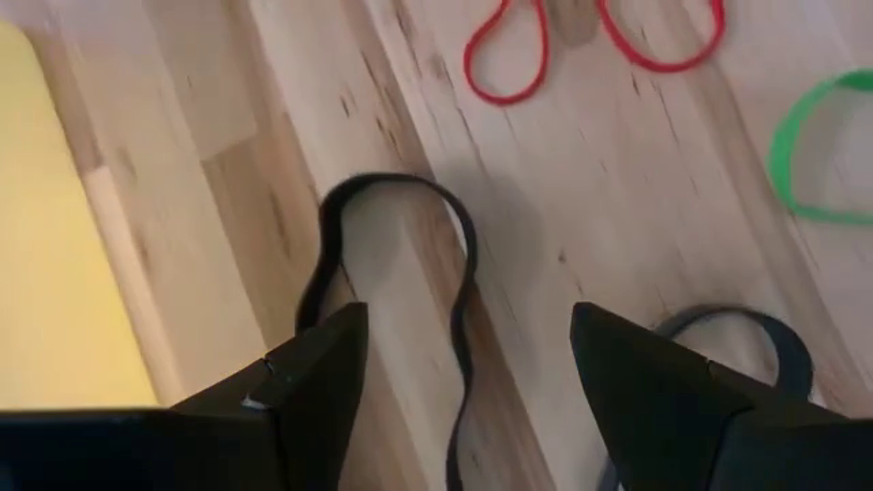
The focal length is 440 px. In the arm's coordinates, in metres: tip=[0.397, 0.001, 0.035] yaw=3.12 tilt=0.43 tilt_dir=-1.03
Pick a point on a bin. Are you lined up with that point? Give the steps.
Bin: pixel (56, 259)
Spot straight below the gripper: (498, 308)
Error right in the picture ≈ -0.188 m
Error up in the picture ≈ 0.016 m
Picture right, in the arm's axes = (cos(yaw), sin(yaw)) = (cos(3.12), sin(3.12)) = (-1.000, 0.022)
Picture up, in the arm's axes = (-sin(yaw), cos(yaw)) = (-0.022, -1.000)
Move = error right * picture right + error up * picture up = -0.188 * (-1.000, 0.022) + 0.016 * (-0.022, -1.000) = (0.188, -0.020) m
New position = tip + move = (0.397, 0.001) + (0.188, -0.020) = (0.585, -0.019) m
Length of the move = sqrt(0.188^2 + (-0.020)^2) = 0.189 m
Lined up (within 0.02 m)? 0.189 >= 0.02, so no
